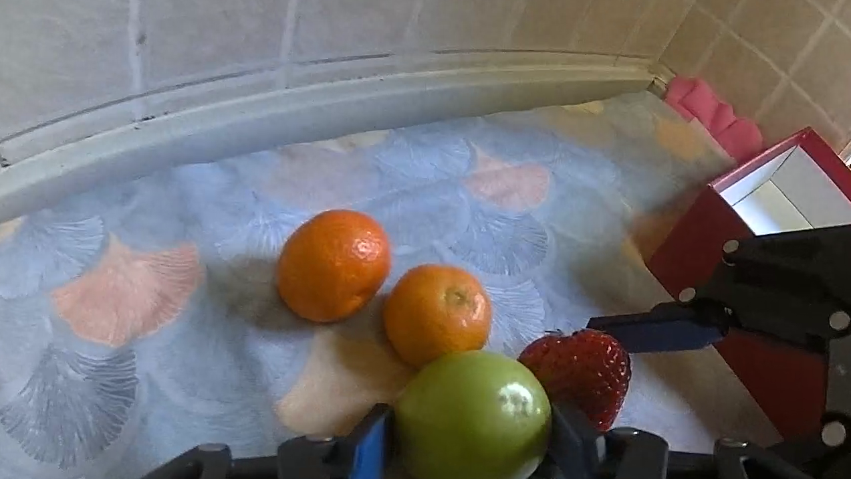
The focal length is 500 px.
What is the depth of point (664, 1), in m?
0.35
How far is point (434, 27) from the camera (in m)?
0.25
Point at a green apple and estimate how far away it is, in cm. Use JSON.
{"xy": [475, 412], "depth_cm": 12.9}
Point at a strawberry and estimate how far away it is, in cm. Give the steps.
Position in the image: (583, 370)
Opposite edges: (534, 341), (625, 395)
Size in the image = √((625 − 534)² + (395 − 341)²) = 106 px
True size ≈ 3.8 cm
Depth = focal length × true size ÷ size in the image = 500 × 3.8 ÷ 106 = 17.9 cm
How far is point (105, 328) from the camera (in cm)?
13.6
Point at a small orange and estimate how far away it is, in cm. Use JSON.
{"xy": [334, 261], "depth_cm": 15.6}
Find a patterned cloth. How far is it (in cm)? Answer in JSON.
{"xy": [119, 328], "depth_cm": 13.8}
